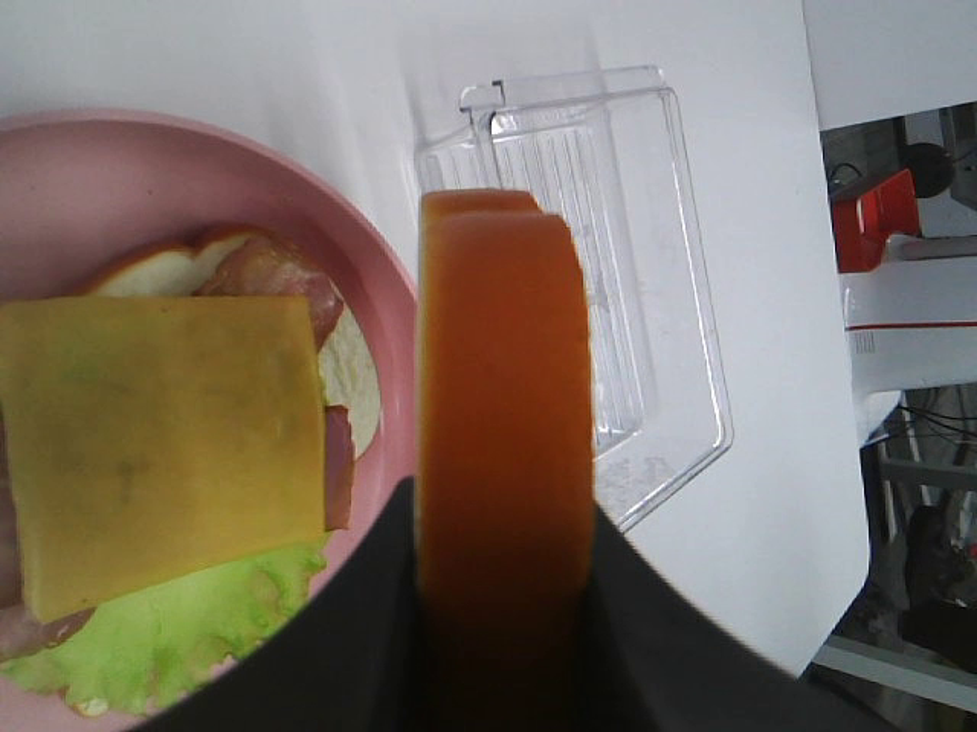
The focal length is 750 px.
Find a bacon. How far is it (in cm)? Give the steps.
Location: (263, 266)
Opposite edges: (224, 260), (341, 312)
Span in pixels = sqrt((341 - 224)**2 + (312 - 260)**2) = 128 px
Real span ~ 4.2 cm
Distance = focal length * real span / span in pixels = 750 * 4.2 / 128 = 24.6 cm
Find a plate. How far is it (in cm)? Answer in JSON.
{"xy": [99, 183], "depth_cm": 22.1}
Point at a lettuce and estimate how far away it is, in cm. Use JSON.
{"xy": [150, 644], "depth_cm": 21.2}
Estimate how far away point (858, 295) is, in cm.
176.2
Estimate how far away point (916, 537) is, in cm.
268.6
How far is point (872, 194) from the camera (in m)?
1.691
